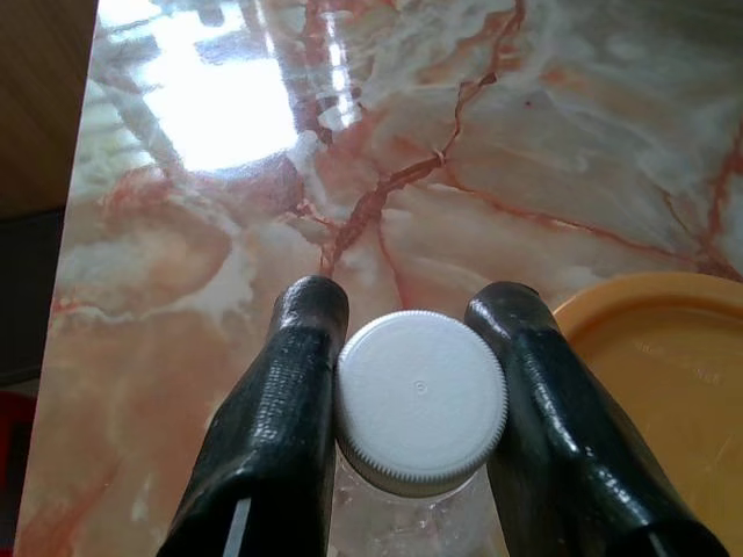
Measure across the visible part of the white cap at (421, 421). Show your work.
Real size ≈ 3.1 cm
Opposite edges: (421, 311), (421, 498)
Size in pixels = 498 − 311 = 187 px
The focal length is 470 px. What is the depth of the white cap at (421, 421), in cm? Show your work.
Depth = focal length × real size / size in pixels = 470 × 3.1 / 187 = 7.8 cm
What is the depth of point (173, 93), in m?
0.32
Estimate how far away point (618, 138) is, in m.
0.27
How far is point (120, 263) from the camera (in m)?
0.24
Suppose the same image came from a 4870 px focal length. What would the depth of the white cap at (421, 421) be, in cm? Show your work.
Depth = focal length × real size / size in pixels = 4870 × 3.1 / 187 = 80.7 cm
